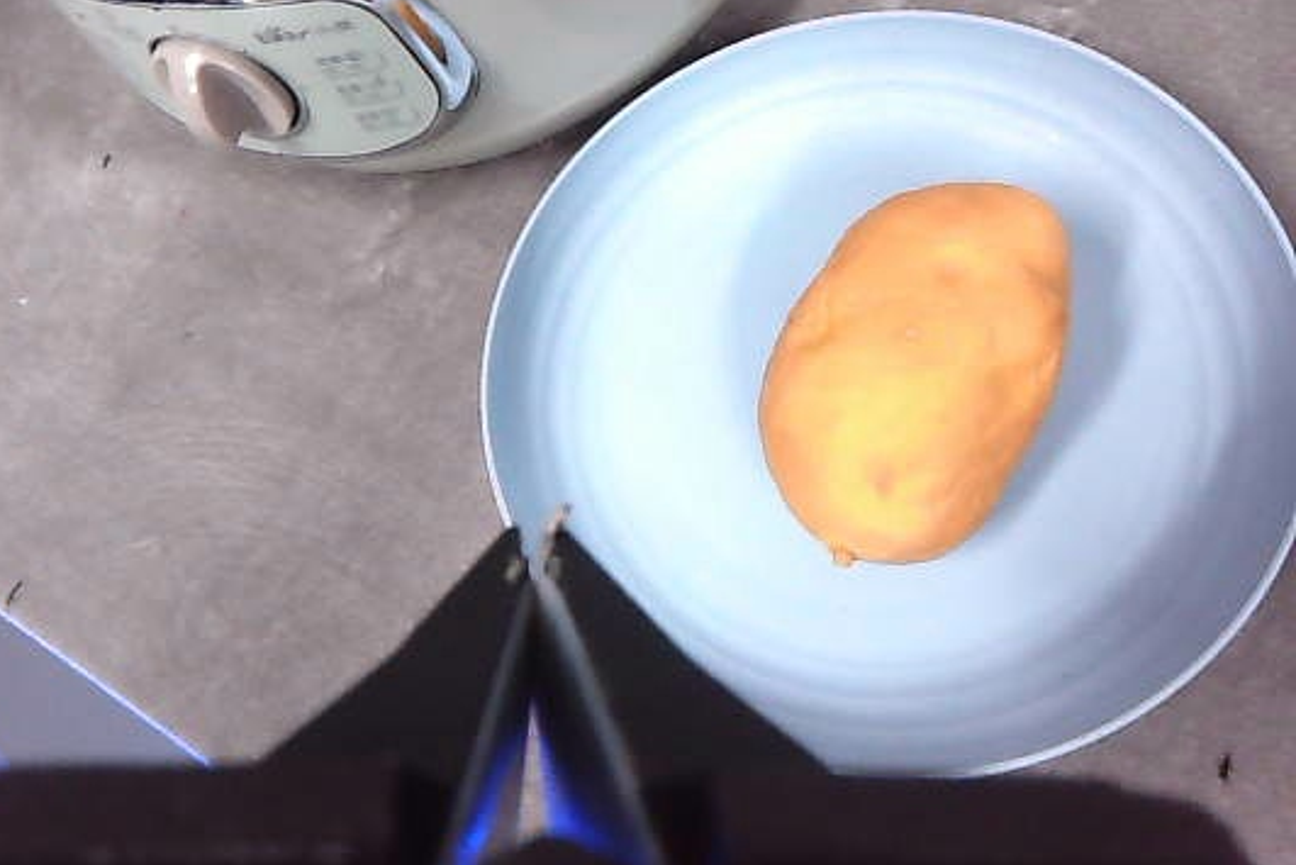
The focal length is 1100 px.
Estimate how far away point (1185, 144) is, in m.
0.273
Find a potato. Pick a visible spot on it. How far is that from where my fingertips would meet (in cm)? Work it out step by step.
Where the fingertips would meet: pixel (534, 554), depth ≈ 13.4 cm
Potato: pixel (914, 369), depth ≈ 23.7 cm
Forward = object depth - fingertip depth = 23.7 - 13.4 = 10.3 cm
Right of the fingertips ≈ 8.2 cm
Down from the fingertips ≈ -2.0 cm
Straight-line distance = sqrt(forward^2 + right^2 + down^2) = sqrt(10.3^2 + 8.2^2 + (-2.0)^2) = 13.3 cm
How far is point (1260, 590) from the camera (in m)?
0.234
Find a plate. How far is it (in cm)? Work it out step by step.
Location: (1136, 539)
Edge pixels: (605, 128), (1243, 617)
Apparent size = sqrt((1243 - 605)^2 + (617 - 128)^2) = 804 px
Physical size ≈ 19.8 cm
Depth = focal length * physical size / apparent size = 1100 * 19.8 / 804 = 27.1 cm
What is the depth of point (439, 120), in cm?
29.6
